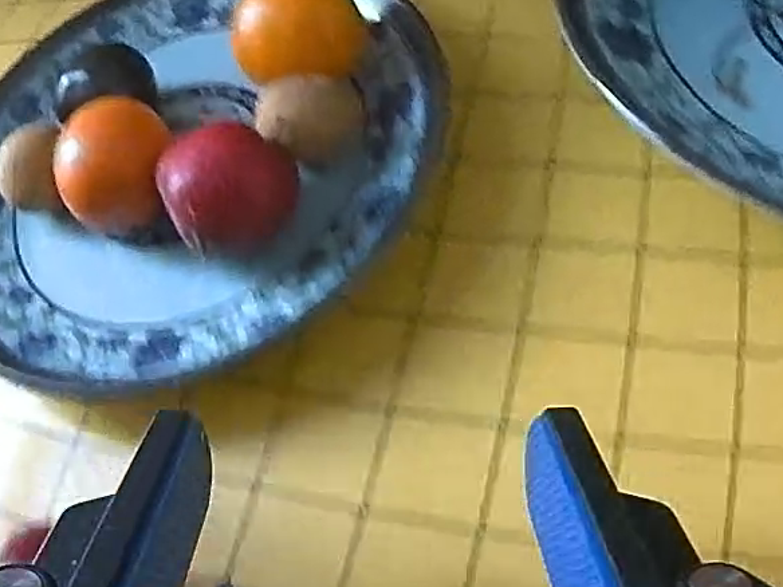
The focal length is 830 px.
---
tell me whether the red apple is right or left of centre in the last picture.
left
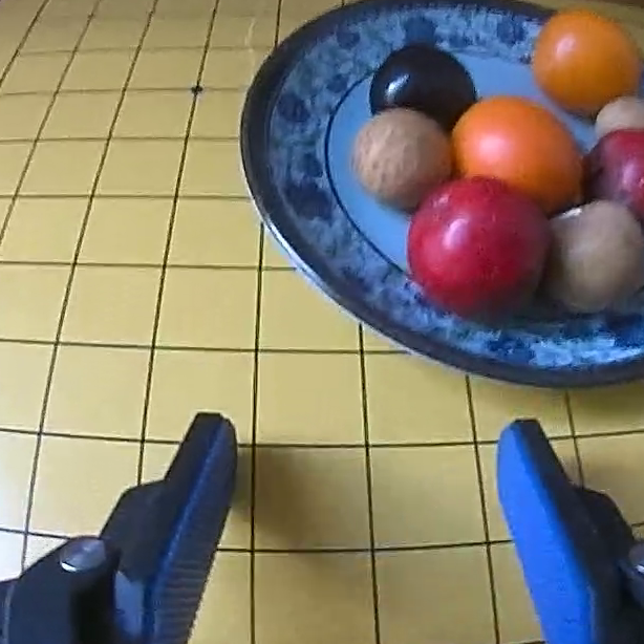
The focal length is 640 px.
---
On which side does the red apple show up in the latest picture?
right
